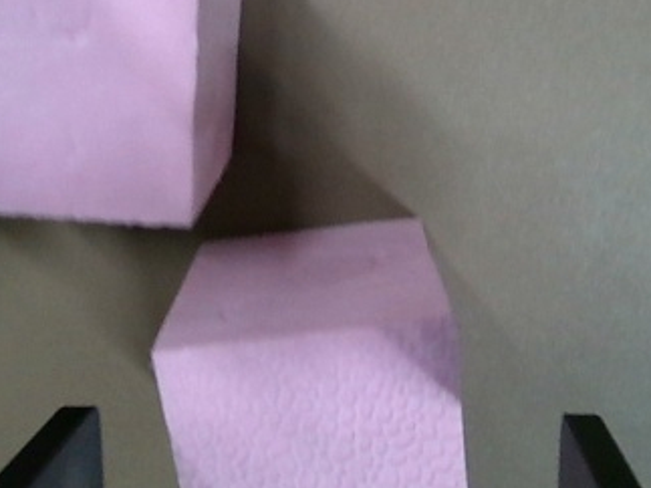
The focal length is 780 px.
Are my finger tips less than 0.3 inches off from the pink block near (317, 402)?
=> No.
